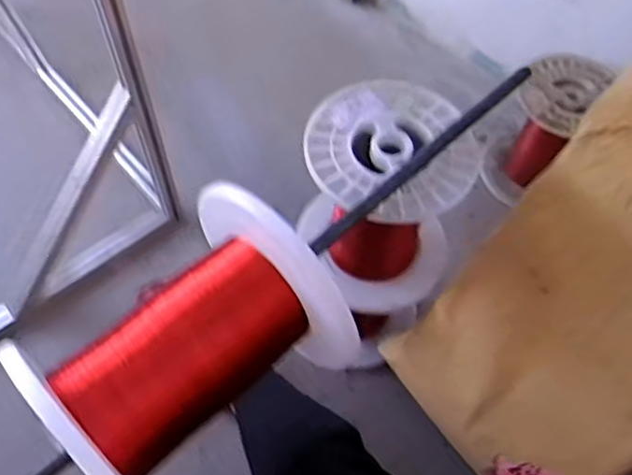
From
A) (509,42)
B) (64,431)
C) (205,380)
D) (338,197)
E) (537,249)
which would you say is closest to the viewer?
(64,431)

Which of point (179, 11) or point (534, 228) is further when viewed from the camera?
point (179, 11)

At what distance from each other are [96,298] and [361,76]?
2.823 ft

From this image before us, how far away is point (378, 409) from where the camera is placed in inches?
39.39

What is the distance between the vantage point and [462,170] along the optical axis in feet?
2.217

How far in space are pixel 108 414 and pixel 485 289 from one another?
492mm

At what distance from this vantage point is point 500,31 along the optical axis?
4.339 ft

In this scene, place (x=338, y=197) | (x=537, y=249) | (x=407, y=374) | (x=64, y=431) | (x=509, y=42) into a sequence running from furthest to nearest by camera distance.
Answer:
1. (x=509, y=42)
2. (x=407, y=374)
3. (x=537, y=249)
4. (x=338, y=197)
5. (x=64, y=431)

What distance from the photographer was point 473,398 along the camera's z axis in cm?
80.9

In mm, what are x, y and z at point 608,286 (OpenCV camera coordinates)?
(328, 55, 680)

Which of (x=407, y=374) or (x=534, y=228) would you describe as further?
(x=407, y=374)

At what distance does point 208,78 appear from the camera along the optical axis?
6.121 feet

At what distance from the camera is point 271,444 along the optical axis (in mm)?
647

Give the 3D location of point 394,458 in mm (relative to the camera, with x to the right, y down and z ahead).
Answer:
(130, 368, 1007)

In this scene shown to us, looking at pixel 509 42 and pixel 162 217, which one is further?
pixel 509 42

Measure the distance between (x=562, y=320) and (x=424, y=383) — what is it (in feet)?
0.703

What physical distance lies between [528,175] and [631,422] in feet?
1.818

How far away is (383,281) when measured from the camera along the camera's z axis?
841 millimetres

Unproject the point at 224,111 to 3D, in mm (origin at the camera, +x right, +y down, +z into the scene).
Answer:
(-288, -398, 1911)

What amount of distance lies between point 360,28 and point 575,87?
23.45 inches

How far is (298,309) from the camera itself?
0.545m

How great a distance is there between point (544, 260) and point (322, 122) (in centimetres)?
31.2

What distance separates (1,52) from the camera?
1.383m
